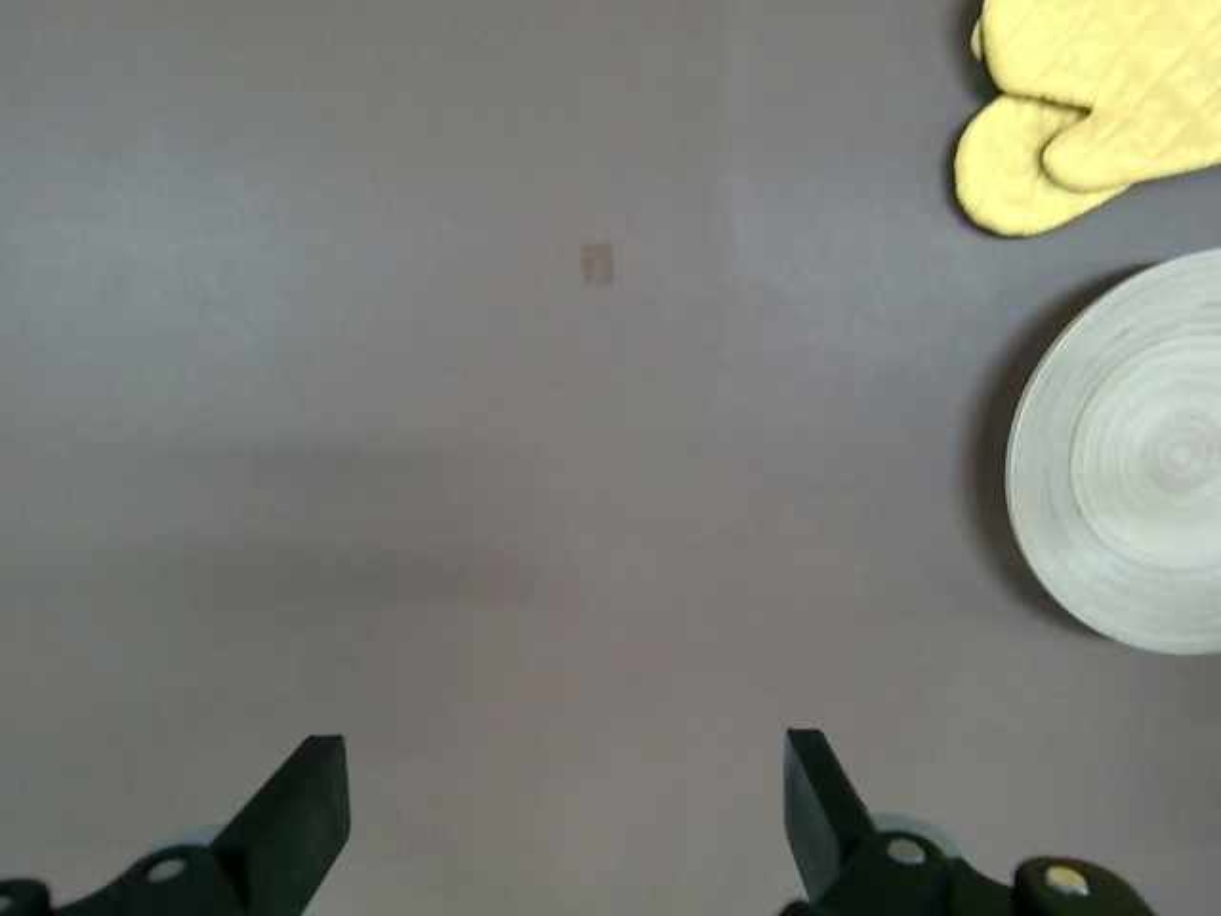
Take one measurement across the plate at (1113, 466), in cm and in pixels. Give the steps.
Real size ≈ 25.8 cm
Edges: (1113, 289), (1113, 636)
Size in pixels = 636 - 289 = 347 px
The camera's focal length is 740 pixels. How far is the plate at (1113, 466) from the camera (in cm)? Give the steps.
Distance = focal length * real size / size in pixels = 740 * 25.8 / 347 = 55.0 cm
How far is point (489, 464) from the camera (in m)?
0.573
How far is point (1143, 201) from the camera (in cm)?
54.4
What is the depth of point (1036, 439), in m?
0.541
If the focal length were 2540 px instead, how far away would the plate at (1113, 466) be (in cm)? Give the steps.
Distance = focal length * real size / size in pixels = 2540 * 25.8 / 347 = 188.9 cm
